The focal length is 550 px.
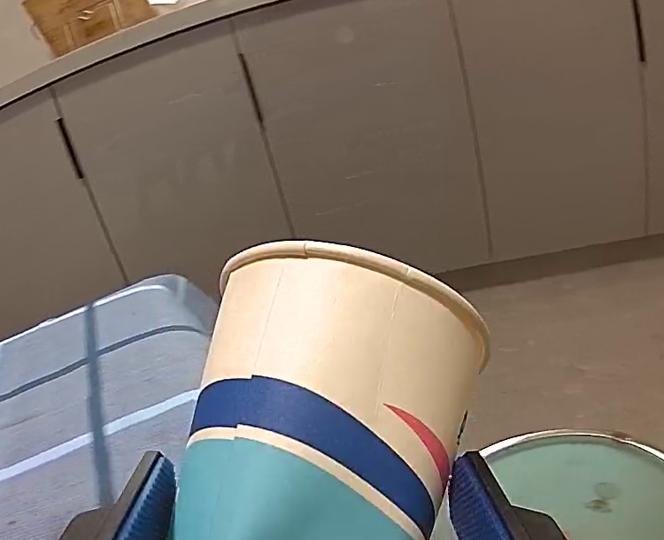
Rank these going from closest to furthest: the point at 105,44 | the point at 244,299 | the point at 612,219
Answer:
the point at 244,299 → the point at 105,44 → the point at 612,219

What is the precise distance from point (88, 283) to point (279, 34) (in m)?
0.745

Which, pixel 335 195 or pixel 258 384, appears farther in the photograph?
pixel 335 195

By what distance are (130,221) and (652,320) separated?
3.811 ft

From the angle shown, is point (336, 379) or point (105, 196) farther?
point (105, 196)

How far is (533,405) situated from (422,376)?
897 mm

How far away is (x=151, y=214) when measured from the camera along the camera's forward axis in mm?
1175

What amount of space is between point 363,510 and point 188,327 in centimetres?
34.8

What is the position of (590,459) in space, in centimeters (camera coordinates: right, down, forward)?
(17.9, 12.4, 32.7)

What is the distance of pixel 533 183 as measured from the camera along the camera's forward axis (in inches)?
44.17

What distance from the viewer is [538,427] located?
858 millimetres

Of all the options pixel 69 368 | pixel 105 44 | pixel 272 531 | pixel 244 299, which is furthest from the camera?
pixel 105 44

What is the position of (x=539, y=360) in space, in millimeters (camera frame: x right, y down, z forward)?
(406, 169, 1004)

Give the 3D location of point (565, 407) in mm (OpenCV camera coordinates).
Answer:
(414, 233, 880)

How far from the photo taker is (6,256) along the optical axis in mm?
1225

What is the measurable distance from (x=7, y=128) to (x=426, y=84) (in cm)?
93.0

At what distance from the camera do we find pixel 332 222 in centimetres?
117.8

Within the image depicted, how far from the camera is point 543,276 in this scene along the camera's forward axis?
4.041ft

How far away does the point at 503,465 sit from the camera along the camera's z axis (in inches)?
13.13

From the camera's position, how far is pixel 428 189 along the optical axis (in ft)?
3.732

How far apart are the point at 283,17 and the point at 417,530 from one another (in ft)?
3.423

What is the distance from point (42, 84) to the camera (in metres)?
1.030

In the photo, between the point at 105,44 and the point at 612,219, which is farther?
the point at 612,219
